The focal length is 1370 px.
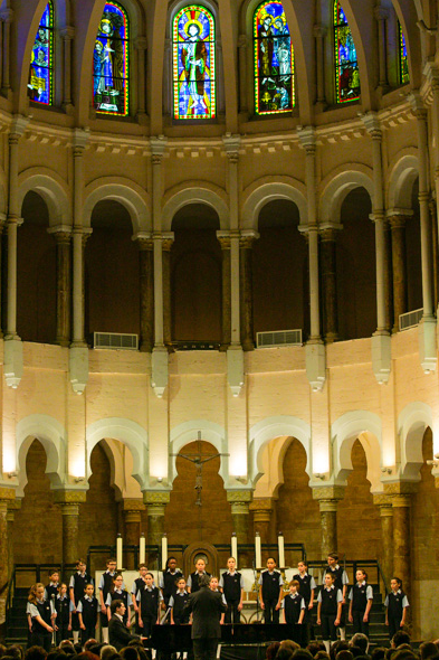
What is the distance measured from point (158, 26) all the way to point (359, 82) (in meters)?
5.12

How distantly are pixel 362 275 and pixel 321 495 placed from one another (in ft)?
21.4

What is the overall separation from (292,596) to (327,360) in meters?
9.02

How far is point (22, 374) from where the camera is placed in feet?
101

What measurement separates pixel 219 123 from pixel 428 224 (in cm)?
697

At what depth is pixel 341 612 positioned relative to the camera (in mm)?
24129

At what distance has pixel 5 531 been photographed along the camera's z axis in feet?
98.2

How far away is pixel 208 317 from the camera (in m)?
36.4

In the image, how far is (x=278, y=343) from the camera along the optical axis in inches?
1278

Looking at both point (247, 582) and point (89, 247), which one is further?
point (89, 247)

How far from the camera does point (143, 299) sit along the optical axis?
3272 centimetres

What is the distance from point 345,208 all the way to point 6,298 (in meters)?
9.48

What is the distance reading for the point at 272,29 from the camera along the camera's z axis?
1331 inches

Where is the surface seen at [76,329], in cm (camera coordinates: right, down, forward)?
(-332, -1, 3168)

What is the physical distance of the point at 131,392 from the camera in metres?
32.2

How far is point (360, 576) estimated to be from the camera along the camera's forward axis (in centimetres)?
2441

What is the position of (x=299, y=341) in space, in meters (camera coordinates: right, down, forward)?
(1.90, 0.28, 32.28)

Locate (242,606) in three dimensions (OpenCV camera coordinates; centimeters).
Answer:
(45, 530, 2627)

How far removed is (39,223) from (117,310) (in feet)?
10.2

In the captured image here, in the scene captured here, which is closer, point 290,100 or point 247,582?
point 247,582
